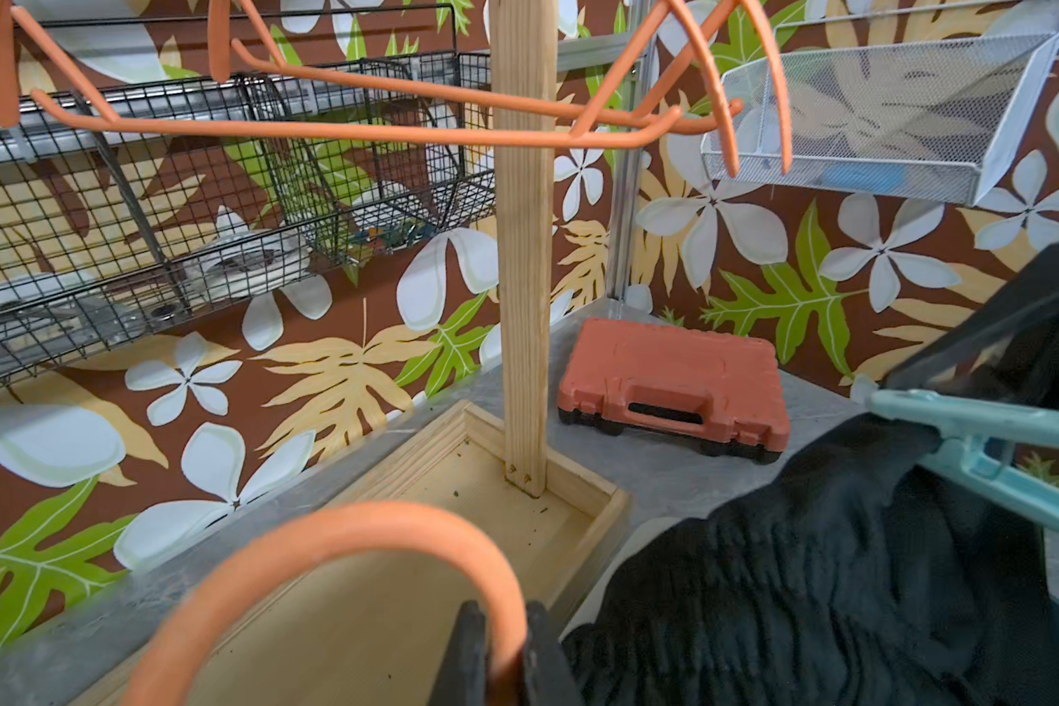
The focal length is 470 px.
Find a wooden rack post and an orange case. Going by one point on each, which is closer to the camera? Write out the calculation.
Wooden rack post: at (536, 9), depth ~ 29.2 cm
Orange case: at (671, 379), depth ~ 60.2 cm
Compare the depths: 29.2 < 60.2
Closer: wooden rack post
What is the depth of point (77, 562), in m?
0.477
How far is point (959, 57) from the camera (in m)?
0.479
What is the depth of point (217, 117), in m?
0.385
